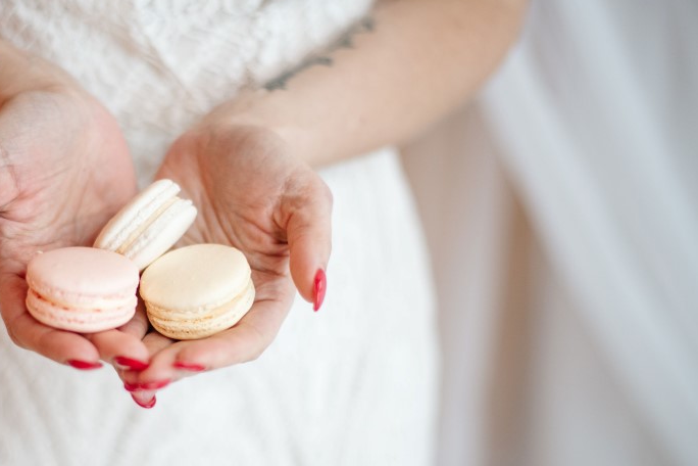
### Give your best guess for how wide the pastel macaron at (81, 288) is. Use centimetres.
~4.4 cm

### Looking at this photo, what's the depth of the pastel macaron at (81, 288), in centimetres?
~56.0 cm

